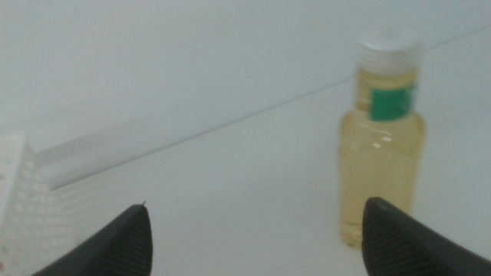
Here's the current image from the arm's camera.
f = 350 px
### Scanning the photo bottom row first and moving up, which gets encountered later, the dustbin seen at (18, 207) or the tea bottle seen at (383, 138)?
The tea bottle

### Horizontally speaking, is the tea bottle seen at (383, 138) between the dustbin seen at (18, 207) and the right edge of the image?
Yes

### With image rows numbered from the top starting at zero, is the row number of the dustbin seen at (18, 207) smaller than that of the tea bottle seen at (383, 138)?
No

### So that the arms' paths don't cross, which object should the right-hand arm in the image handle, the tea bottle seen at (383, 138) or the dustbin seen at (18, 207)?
The tea bottle

